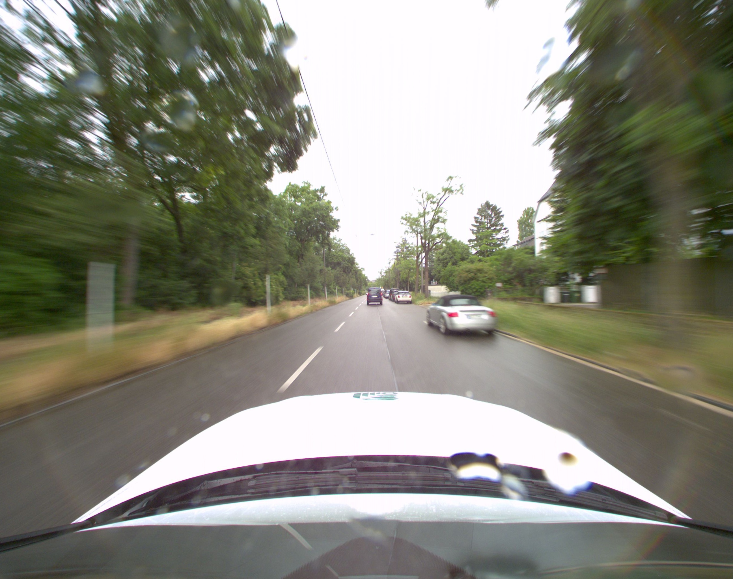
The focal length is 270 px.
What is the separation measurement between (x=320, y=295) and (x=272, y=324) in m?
45.1

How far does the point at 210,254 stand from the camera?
20.3m

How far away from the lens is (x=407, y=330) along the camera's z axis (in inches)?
403

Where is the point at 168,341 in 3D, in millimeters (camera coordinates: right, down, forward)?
(-5293, 1383, 7162)

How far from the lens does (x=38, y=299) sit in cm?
971

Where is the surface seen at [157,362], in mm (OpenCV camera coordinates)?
(-4801, 1661, 6146)

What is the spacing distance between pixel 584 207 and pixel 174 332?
1375 centimetres

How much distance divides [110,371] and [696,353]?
10.2 metres

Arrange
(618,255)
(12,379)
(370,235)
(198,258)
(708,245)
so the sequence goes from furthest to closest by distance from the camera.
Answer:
(370,235) > (198,258) > (618,255) > (708,245) > (12,379)

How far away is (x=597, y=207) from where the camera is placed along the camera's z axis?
385 inches

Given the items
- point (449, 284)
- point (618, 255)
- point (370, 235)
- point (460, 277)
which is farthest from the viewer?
point (449, 284)

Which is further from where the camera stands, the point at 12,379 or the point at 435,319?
the point at 435,319

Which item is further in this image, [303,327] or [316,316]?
[316,316]

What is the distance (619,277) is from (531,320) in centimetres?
469

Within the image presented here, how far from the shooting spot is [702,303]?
7.45 metres

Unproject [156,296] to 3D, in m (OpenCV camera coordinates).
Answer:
(-13.57, 0.51, 17.31)

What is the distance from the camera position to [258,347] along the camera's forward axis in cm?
790

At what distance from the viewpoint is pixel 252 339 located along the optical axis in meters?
9.52

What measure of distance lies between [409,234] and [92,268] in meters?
22.6

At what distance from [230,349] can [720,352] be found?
9896 mm

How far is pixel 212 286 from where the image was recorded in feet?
67.0

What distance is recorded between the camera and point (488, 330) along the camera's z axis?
9350 millimetres

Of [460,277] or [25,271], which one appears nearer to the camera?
[25,271]
